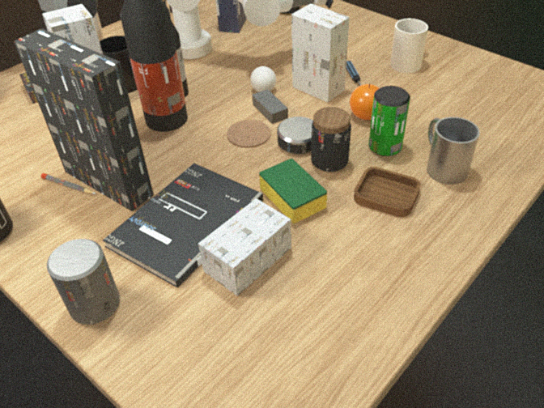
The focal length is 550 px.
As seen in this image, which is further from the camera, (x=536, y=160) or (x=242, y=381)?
(x=536, y=160)

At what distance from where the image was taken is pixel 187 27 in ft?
4.282

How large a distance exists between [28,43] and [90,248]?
0.346 meters

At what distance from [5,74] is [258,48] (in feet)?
1.965

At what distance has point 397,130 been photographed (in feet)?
3.319

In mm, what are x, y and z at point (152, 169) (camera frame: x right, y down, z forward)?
(-225, -65, 1053)

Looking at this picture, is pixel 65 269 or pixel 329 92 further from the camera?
pixel 329 92

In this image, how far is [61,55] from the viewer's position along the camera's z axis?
832 mm

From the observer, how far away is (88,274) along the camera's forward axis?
739 mm

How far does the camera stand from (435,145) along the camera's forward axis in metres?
0.965

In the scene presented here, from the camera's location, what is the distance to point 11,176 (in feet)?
3.455

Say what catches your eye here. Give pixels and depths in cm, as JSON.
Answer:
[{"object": "block", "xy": [269, 106], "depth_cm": 114.6}, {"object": "can", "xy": [388, 120], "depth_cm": 99.4}, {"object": "screwdriver", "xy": [353, 72], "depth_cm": 124.8}, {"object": "pencil", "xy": [65, 183], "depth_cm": 101.8}]

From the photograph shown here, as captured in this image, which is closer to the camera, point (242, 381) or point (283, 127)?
point (242, 381)

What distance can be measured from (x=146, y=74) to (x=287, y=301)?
51.8 cm

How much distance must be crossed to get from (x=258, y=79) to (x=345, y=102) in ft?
0.636

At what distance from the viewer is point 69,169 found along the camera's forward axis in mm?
1035

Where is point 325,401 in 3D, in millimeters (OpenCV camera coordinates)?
(70, 255, 709)

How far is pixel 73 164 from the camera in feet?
3.313
